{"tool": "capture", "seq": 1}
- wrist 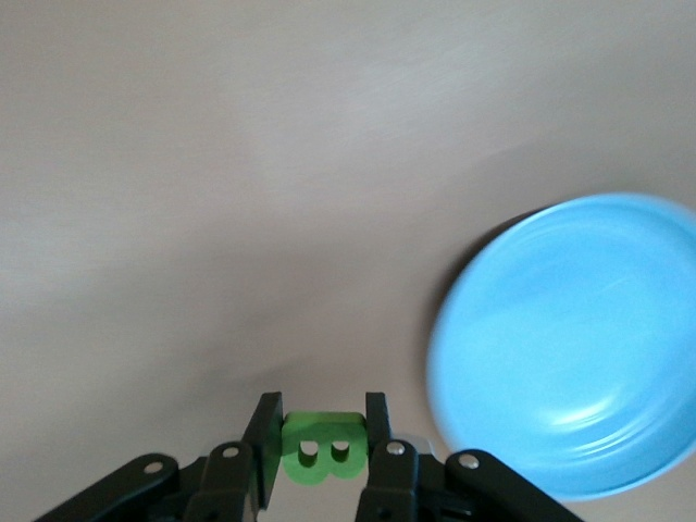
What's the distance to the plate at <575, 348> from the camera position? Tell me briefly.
Approximately 277 mm.
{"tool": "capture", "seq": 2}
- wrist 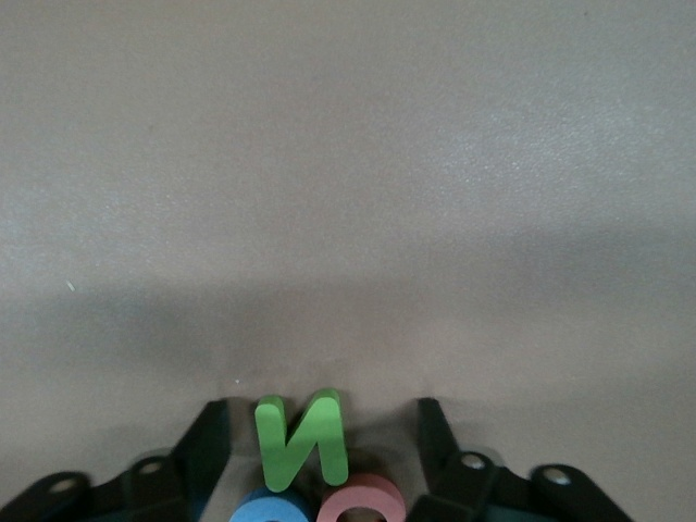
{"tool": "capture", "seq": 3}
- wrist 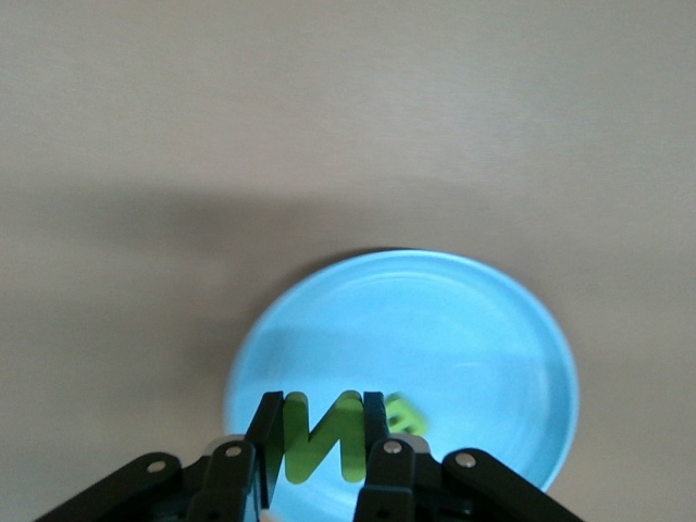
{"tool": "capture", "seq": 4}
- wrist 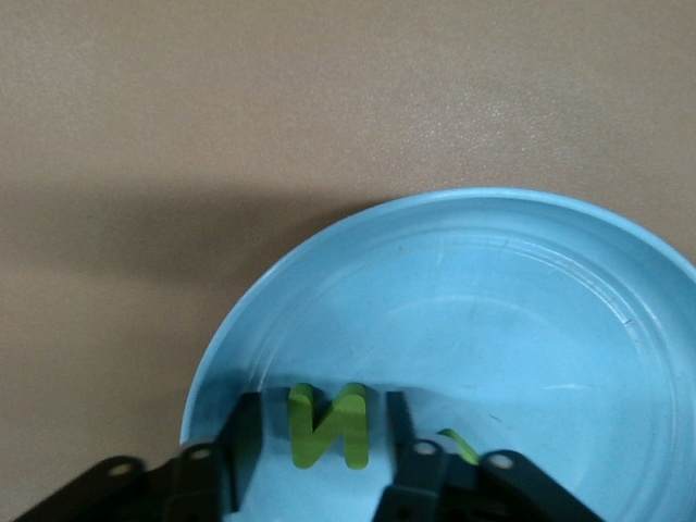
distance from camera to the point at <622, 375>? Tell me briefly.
Roughly 155 mm.
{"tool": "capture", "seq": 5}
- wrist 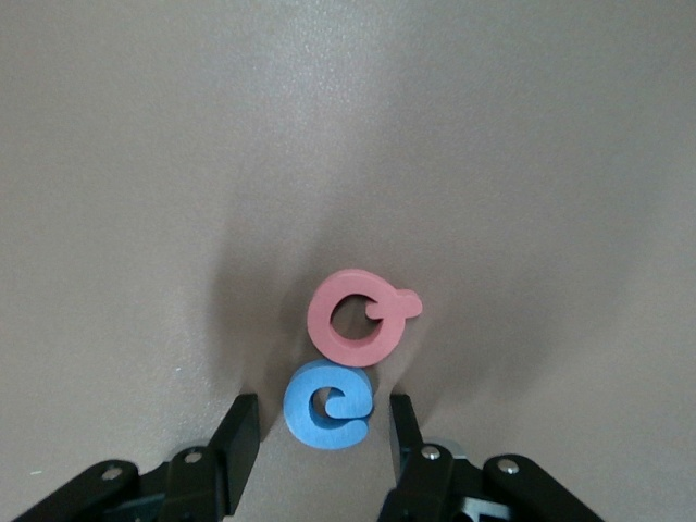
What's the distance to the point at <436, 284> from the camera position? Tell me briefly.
It's about 147 mm away.
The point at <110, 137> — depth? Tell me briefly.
About 140 mm.
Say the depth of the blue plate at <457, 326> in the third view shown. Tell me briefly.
Its depth is about 247 mm.
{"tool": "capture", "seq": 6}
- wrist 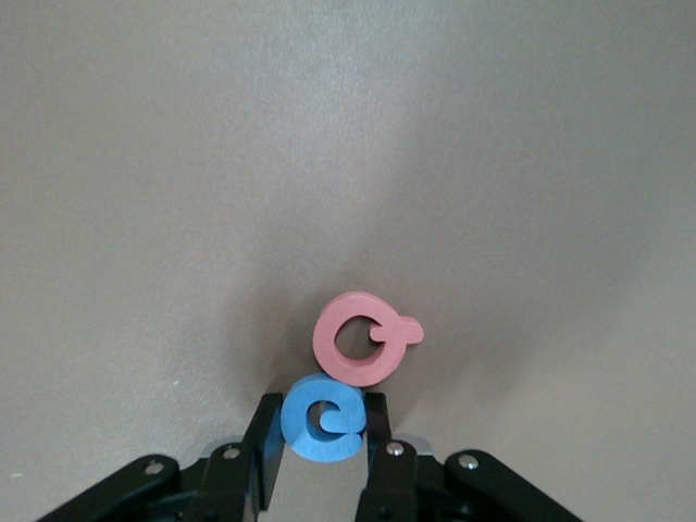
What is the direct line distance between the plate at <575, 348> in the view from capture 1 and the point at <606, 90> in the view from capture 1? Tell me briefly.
162 mm or so.
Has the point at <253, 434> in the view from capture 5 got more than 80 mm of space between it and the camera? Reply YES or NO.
YES
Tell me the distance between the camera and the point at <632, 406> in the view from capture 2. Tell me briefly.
That's 149 mm.
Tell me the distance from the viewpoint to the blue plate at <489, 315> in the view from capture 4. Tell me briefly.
Around 154 mm.
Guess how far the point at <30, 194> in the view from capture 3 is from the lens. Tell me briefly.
Close to 231 mm.
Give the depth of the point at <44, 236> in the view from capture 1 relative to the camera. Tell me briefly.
I'd estimate 247 mm.
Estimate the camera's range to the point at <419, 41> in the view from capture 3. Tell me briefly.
Estimated at 218 mm.
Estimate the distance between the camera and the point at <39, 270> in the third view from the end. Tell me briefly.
Around 155 mm.
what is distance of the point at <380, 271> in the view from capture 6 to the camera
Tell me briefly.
That's 155 mm.
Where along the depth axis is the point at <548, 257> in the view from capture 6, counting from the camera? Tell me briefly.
It's 155 mm away.
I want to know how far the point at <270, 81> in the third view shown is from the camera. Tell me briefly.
Approximately 221 mm.
